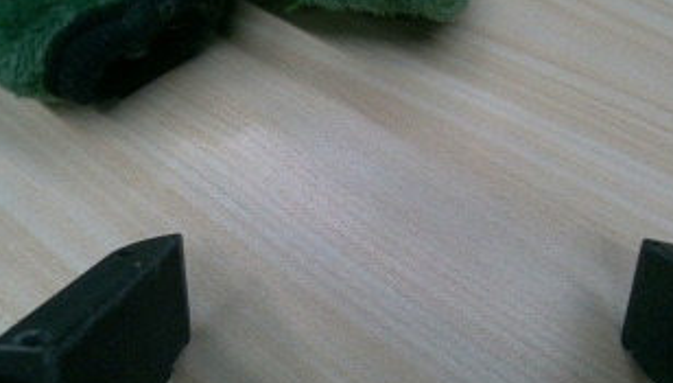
Say the depth of the spot at 490,195. Answer in cm. Round it. Spell it out. eleven centimetres
How far off is the cloth located at 29,1 from the spot at 357,29? Answer in cm. Round it. Spell it out. eight centimetres
the spot at 641,327 or the cloth located at 29,1 nearer to camera the spot at 641,327
Give me the depth of the spot at 593,344. Answer in cm. Round it. Spell it out. nine centimetres
Find the distance between the spot at 357,29 and the camera. Answer in cm. Round it. Spell it out. fourteen centimetres
Taking depth into account, what's the distance between the spot at 405,370 and the spot at 593,344? Answer in cm. Round it. Spell it out. four centimetres
